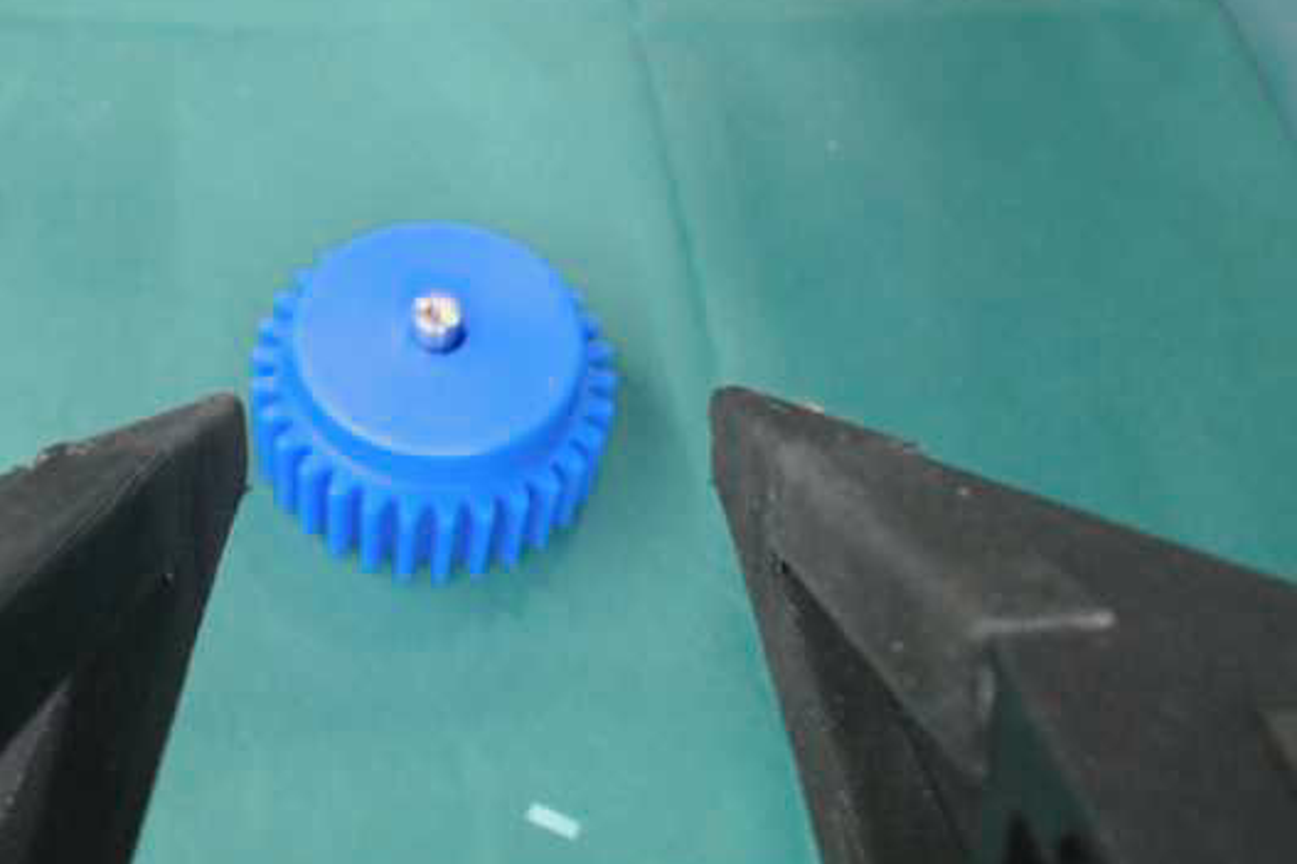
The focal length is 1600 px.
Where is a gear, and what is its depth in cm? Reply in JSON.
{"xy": [431, 397], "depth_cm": 38.7}
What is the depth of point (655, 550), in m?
0.41
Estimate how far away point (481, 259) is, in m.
0.42
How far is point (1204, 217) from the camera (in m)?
0.50
